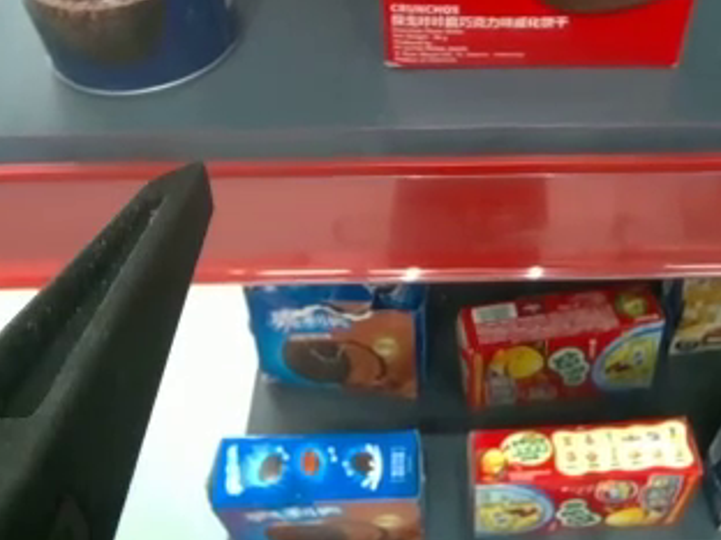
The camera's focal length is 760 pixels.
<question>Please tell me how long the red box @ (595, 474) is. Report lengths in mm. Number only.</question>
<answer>152</answer>
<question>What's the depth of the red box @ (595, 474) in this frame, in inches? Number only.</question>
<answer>19.7</answer>
